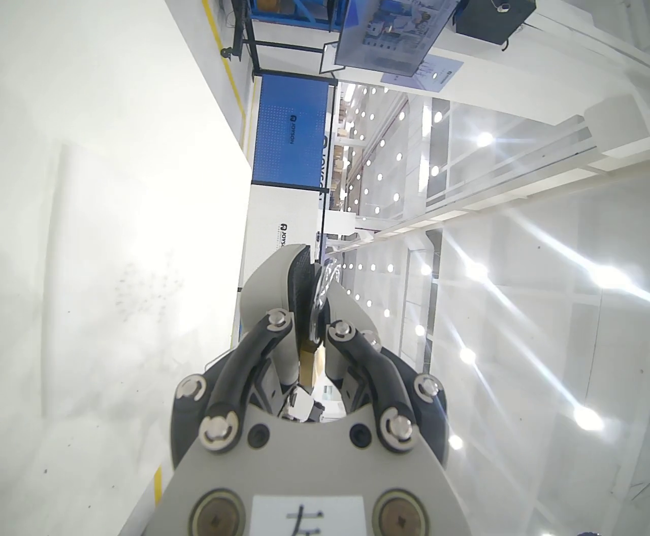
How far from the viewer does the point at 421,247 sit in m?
6.846

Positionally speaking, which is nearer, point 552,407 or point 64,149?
point 64,149

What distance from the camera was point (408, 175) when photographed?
21.318 ft

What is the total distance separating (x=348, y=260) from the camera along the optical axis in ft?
32.415

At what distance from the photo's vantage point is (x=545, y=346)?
4.321 m

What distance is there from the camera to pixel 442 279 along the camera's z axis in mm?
6291

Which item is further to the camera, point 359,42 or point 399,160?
point 399,160

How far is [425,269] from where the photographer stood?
6753 millimetres

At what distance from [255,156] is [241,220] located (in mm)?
3047

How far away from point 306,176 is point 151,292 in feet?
11.062

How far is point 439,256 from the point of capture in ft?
20.862

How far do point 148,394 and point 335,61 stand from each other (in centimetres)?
307.7

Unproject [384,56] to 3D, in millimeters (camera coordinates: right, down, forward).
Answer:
(660, -2041, 2227)

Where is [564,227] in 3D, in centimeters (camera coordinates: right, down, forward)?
(441.6, -73.2, 402.2)

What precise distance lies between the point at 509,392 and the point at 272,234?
5795 millimetres

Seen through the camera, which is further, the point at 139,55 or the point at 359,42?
the point at 359,42

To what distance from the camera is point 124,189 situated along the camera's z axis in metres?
0.218

